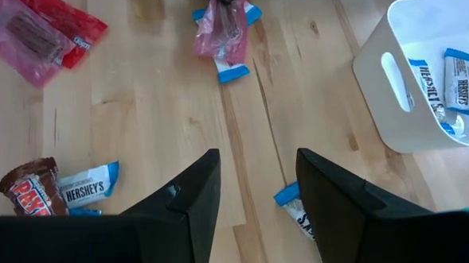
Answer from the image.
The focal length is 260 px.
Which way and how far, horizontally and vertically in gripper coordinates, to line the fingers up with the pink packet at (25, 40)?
0.238 m to the left, then 0.038 m up

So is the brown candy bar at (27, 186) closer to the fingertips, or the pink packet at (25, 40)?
the brown candy bar

